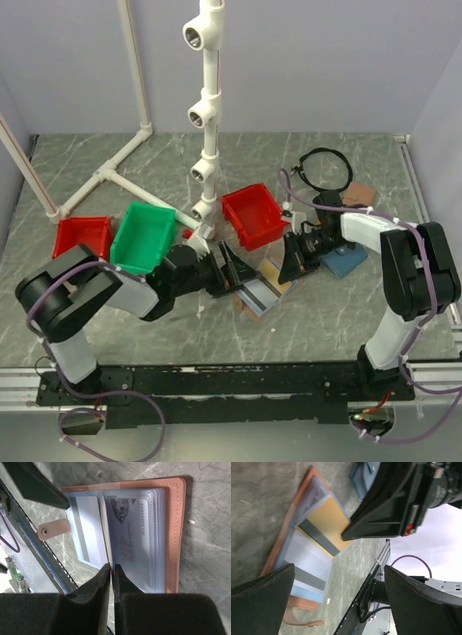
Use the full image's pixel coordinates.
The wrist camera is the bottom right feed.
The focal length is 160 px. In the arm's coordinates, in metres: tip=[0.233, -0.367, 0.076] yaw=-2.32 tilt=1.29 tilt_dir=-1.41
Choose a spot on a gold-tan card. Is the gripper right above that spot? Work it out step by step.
Gold-tan card: at (331, 521)
Spot straight below the gripper: (300, 564)
Error right in the picture ≈ 0.032 m
Error up in the picture ≈ 0.050 m
Picture right, in the arm's axes = (cos(yaw), sin(yaw)) = (cos(-2.32), sin(-2.32)) = (-0.681, -0.732)
Picture up, in the arm's axes = (-sin(yaw), cos(yaw)) = (0.732, -0.681)
Move = error right · picture right + error up · picture up = 0.032 · (-0.681, -0.732) + 0.050 · (0.732, -0.681) = (0.015, -0.057) m
Goal = tip + move = (0.233, -0.367) + (0.015, -0.057) = (0.248, -0.424) m
Distance to move = √(0.015² + (-0.057)²) = 0.059 m
Lined up (within 0.02 m)? 0.059 ≥ 0.02, so no
